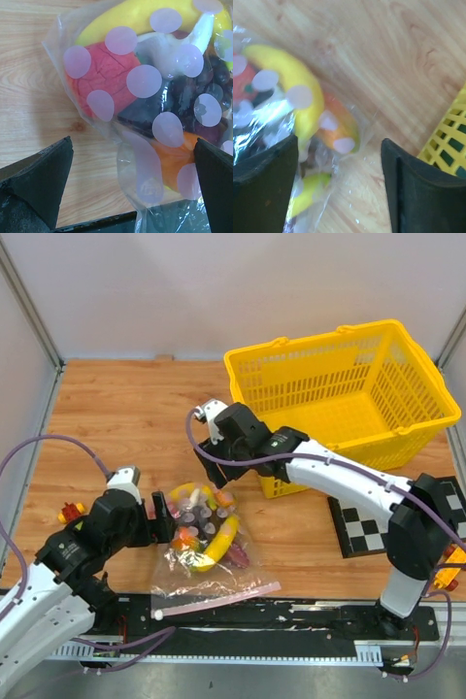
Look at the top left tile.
Q1. What's the length of the vector from the yellow banana at (120, 14) to point (196, 180)? Use millimeters. A rough figure will do. Tell me briefly.
A1. 142 mm or so.

Q2. What's the length of the vector from point (178, 42) to point (20, 66)? Use millimeters. A rough figure will do. Tell me briefly.
A2. 157 mm or so.

Q3. What's the length of the vector from point (52, 146) to point (58, 118)? Use millimeters. A rough figure will do. Tell me briefly.
A3. 111 mm or so.

Q4. What's the length of the vector from point (182, 143) to point (29, 24)? Use millimeters. A rough figure will do. Tell me briefly.
A4. 188 mm or so.

Q5. What depth does the camera see the yellow banana at (120, 14) at? Use millimeters. A rough figure will do. Tell me briefly.
A5. 171 mm.

Q6. Depth to point (58, 118), please. Use millimeters. A rough figure will do. Answer in a sentence.
A6. It's 233 mm away.

Q7. Compare the depth of point (20, 66) and point (182, 143); which is closer to the camera? Answer in a sentence.
A7. Pretty sure it's point (182, 143).

Q8. Estimate how far from the lens point (178, 42) is. Use millimeters. A rough figure will do. Answer in a sentence.
A8. It's roughly 155 mm from the lens.

